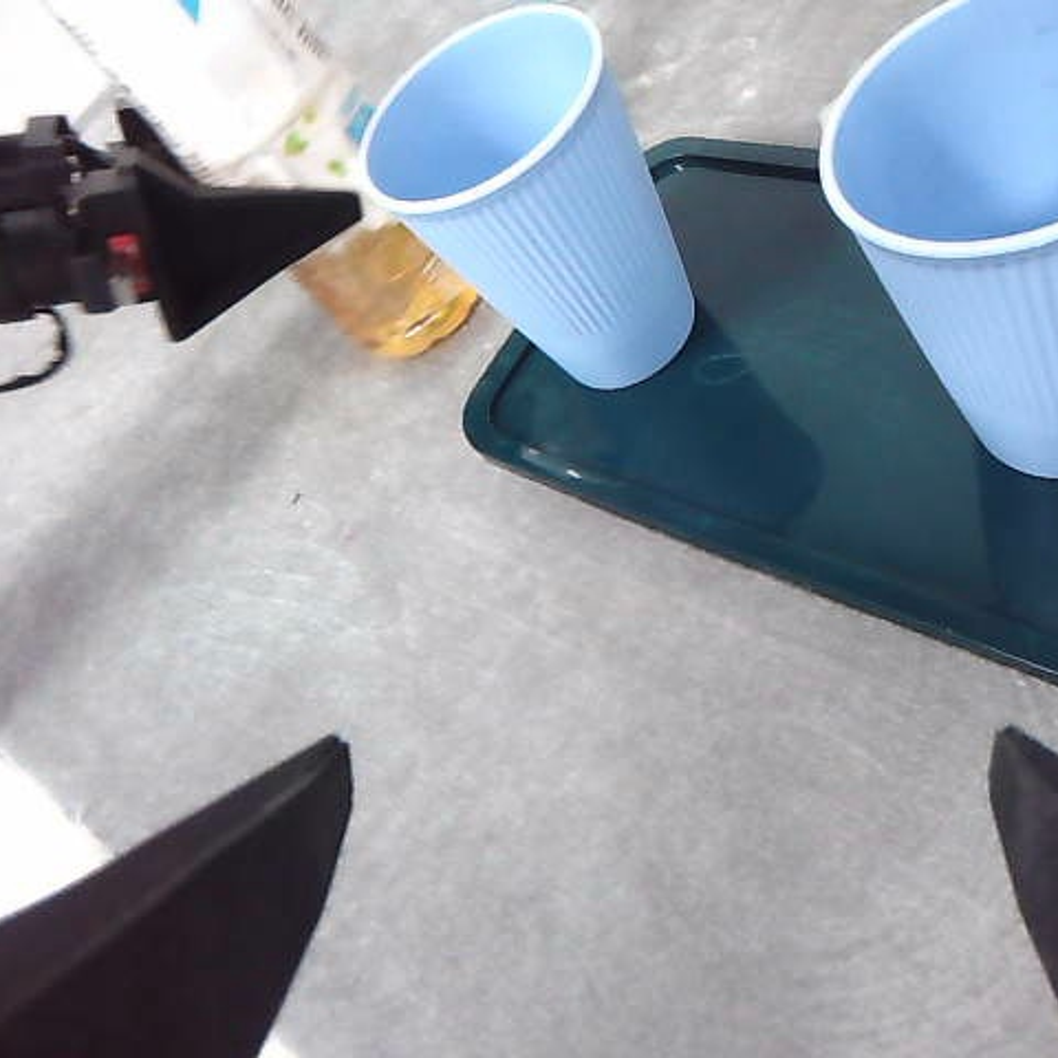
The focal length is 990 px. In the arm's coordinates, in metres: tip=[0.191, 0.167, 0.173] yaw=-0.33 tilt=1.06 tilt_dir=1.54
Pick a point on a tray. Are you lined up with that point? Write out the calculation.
Tray: pixel (796, 446)
Going straight down, the gripper lands at: (969, 991)
Offset right in the picture ~ -0.024 m
Offset up in the picture ~ 0.164 m
Picture right, in the arm's axes = (cos(yaw), sin(yaw)) = (cos(-0.33), sin(-0.33)) = (0.946, -0.324)
Picture up, in the arm's axes = (-sin(yaw), cos(yaw)) = (0.324, 0.946)
Move = offset right * picture right + offset up * picture up = -0.024 * (0.946, -0.324) + 0.164 * (0.324, 0.946) = (0.030, 0.163) m
Goal = tip + move = (0.191, 0.167) + (0.030, 0.163) = (0.221, 0.330) m
Distance to move = sqrt(0.030**2 + 0.163**2) = 0.166 m
Lined up (within 0.02 m)? 0.166 >= 0.02, so no
